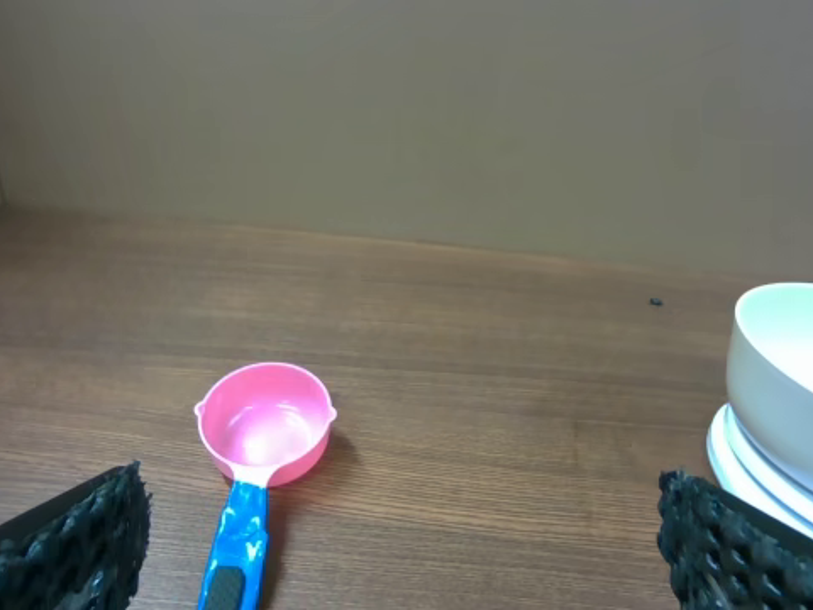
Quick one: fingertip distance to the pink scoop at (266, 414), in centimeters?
roughly 25.1 centimeters

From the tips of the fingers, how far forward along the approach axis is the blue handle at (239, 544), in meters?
roughly 0.107 meters

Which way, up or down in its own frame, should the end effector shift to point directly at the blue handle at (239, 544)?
down

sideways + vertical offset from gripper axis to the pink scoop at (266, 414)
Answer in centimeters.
left: 8.9 centimeters; down: 13.0 centimeters

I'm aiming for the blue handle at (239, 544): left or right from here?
left

